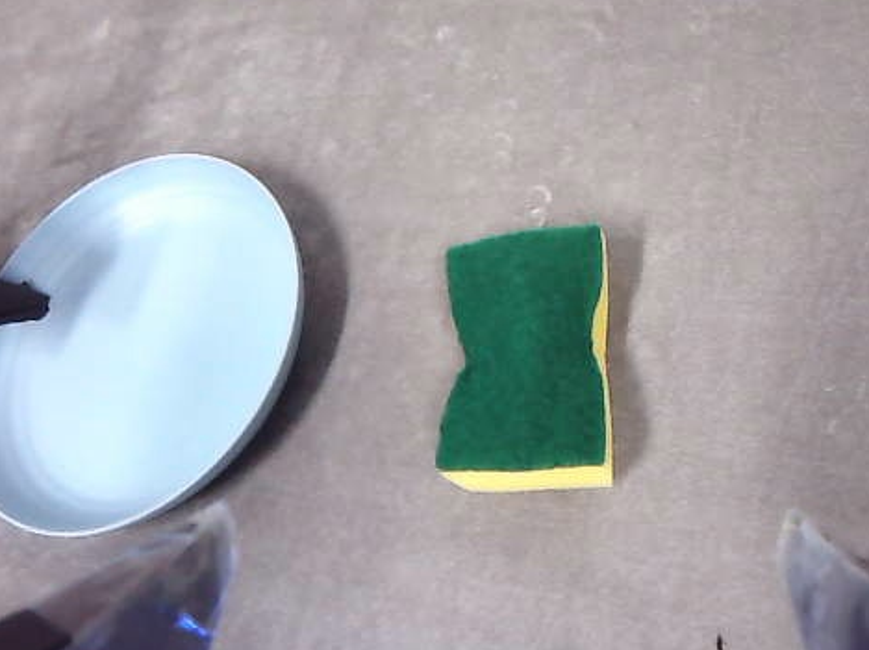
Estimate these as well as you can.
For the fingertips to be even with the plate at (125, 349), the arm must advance 29 cm.
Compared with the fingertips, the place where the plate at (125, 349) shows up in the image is higher.
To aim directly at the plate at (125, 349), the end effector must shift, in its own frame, down.
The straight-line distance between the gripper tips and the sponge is 19 cm.
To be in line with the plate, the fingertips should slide 20 cm to the left.
